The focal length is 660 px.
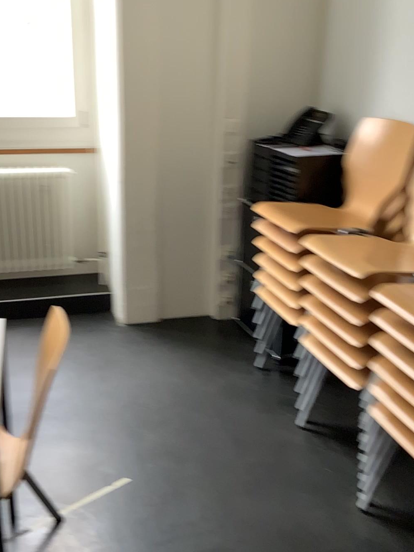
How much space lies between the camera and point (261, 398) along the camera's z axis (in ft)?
9.97

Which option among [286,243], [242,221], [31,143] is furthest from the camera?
[31,143]

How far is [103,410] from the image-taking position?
2875 millimetres

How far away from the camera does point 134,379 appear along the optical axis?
3144 mm

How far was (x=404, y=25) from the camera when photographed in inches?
109

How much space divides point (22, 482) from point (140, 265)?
4.98 feet

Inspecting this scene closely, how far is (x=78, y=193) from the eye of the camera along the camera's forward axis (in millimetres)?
3939

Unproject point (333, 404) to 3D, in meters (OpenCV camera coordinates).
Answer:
(0.52, 0.53, 2.73)

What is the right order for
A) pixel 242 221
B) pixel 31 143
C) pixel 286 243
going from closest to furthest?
pixel 286 243, pixel 242 221, pixel 31 143

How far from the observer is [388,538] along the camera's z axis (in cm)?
222

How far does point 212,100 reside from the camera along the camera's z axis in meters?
3.40

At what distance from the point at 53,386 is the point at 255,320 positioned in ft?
3.25

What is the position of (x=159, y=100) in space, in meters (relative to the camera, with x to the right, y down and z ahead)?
(-0.25, -0.90, 3.39)

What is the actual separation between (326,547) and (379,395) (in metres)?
0.53

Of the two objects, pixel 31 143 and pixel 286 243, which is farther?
pixel 31 143

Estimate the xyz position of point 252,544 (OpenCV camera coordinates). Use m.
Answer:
(0.15, 0.87, 2.16)

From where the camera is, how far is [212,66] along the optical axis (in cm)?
334

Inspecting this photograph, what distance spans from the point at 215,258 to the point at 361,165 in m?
1.09

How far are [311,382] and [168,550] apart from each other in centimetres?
94

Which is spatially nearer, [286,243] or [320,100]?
[286,243]

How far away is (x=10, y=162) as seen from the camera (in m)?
3.74

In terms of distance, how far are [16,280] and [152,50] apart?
1.53 m
